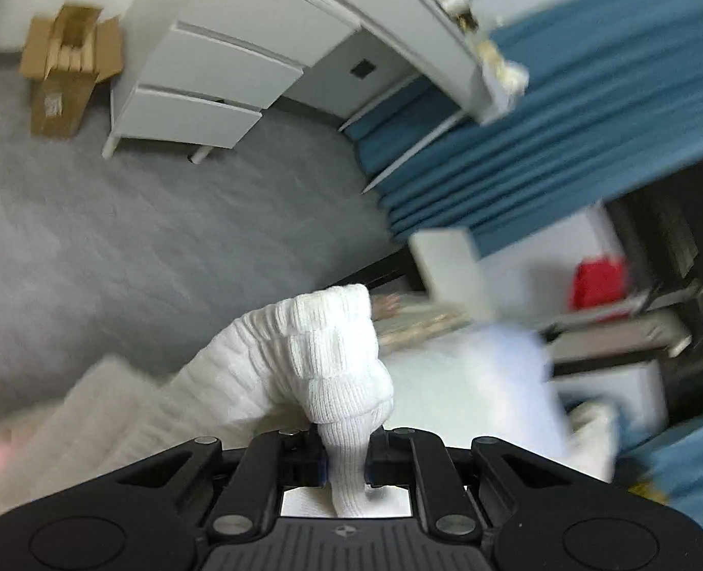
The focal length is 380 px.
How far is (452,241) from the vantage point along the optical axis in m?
1.083

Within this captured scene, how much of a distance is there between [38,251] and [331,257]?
0.954m

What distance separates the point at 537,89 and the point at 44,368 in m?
1.805

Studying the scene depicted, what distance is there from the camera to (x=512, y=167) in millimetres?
1373

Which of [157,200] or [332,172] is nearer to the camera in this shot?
[157,200]

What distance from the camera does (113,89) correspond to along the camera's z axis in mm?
750

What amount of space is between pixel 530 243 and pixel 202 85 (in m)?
1.315

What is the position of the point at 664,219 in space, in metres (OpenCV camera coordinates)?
(1.251, -0.306, 1.143)

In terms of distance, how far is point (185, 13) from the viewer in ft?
1.707

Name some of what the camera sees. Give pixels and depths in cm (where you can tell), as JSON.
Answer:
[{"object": "brown cardboard box", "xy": [68, 69], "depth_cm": 58.3}, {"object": "white knitted garment", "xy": [321, 365]}]

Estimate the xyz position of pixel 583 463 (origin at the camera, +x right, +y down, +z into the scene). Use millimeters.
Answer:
(667, 489, 860)

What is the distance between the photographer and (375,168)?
1770 millimetres

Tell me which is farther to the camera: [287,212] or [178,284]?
[287,212]

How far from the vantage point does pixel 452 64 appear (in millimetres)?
922

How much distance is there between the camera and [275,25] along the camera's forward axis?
62.2 cm

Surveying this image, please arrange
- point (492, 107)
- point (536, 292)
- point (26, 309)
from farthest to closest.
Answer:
point (536, 292) → point (492, 107) → point (26, 309)

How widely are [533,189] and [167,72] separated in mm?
1280

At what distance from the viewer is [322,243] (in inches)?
53.90
